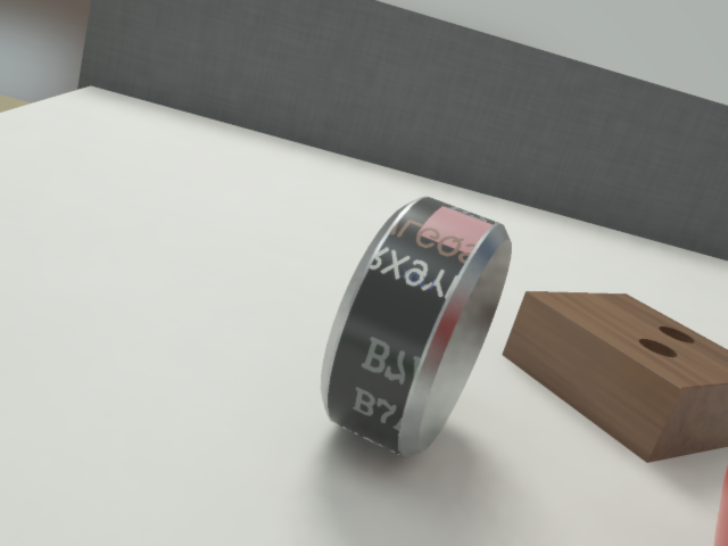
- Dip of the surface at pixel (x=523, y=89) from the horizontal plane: 90°
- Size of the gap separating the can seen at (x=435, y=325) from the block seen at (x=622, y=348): 63 mm
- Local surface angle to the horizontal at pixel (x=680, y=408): 90°
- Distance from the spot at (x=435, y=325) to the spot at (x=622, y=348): 138 mm
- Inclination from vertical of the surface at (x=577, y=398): 0°
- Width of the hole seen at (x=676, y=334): 17 mm
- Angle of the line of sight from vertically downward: 72°
